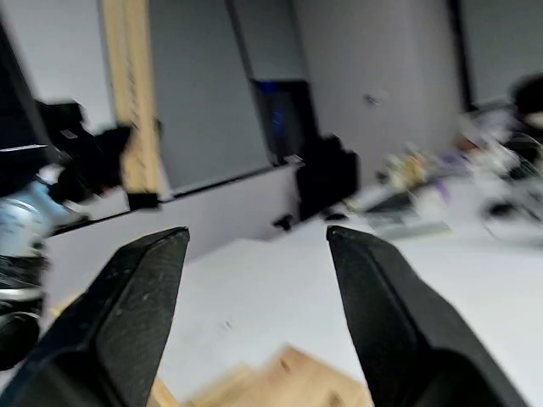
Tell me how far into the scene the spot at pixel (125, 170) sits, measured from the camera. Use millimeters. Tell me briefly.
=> The spot at pixel (125, 170) is at a depth of 273 millimeters.
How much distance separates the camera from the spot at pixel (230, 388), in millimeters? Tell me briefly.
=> Measured from the camera, the spot at pixel (230, 388) is 338 millimeters away.
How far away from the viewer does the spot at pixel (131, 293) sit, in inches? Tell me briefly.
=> From the lens, the spot at pixel (131, 293) is about 2.4 inches away.
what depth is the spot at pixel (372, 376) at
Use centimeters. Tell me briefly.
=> The spot at pixel (372, 376) has a depth from the camera of 6.8 centimeters.
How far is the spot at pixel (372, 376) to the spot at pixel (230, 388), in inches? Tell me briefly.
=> Straight-line distance, the spot at pixel (372, 376) to the spot at pixel (230, 388): 13.2 inches.
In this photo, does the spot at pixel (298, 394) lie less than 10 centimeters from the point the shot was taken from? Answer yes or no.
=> no
